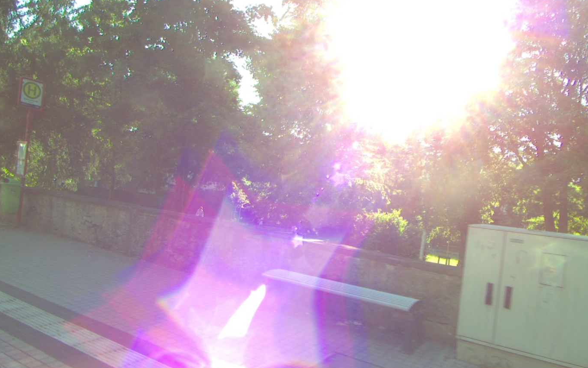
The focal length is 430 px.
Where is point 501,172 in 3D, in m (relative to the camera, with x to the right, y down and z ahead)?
(15.59, -0.83, 31.75)

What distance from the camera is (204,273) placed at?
20.8ft

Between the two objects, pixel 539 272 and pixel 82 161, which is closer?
pixel 539 272

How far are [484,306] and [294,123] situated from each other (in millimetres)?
19657

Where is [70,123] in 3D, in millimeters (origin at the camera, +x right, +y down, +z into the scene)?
(-6232, -1614, 12153)

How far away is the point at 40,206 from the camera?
917cm

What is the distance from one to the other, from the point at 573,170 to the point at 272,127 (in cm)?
1226

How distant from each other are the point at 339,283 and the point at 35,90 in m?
8.09

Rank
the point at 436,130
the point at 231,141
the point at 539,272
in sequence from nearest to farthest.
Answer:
the point at 539,272 → the point at 436,130 → the point at 231,141

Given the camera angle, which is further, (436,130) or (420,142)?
(436,130)

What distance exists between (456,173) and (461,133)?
608 mm

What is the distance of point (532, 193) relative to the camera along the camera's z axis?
9.14 meters

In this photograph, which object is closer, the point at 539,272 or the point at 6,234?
the point at 539,272

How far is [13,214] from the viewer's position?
9.09 meters

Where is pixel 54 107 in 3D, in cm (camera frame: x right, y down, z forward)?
(-702, -213, 1285)

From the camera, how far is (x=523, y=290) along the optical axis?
3.72 m

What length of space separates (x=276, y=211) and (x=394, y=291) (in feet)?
84.3

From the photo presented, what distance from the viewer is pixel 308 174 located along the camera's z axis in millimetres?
18658

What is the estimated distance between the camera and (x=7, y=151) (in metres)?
12.3

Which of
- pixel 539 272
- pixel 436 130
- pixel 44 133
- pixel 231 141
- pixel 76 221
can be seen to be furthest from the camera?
pixel 44 133

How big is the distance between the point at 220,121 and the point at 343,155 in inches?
452

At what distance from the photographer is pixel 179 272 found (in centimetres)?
661

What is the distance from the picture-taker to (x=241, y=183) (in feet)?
34.7
